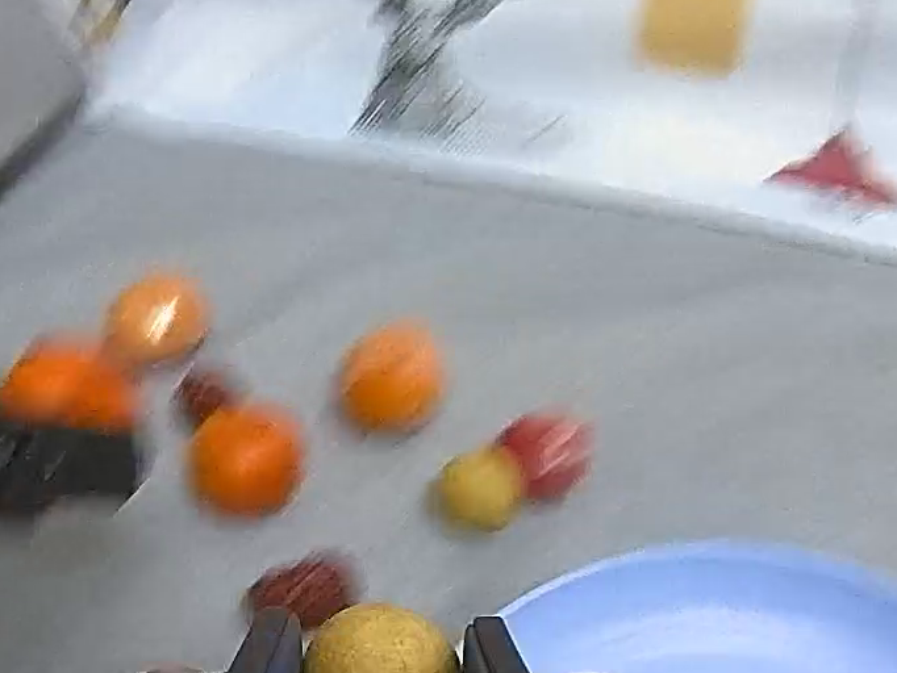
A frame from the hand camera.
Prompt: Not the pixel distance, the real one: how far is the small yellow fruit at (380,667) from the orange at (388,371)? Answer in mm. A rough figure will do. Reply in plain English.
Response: Looks like 218mm.

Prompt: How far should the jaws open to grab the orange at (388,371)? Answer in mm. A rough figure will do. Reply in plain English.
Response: It's about 37mm across.

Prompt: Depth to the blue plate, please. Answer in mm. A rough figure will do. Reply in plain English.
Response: 279mm from the camera.

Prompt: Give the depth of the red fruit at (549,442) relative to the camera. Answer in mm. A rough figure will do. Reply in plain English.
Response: About 328mm from the camera.

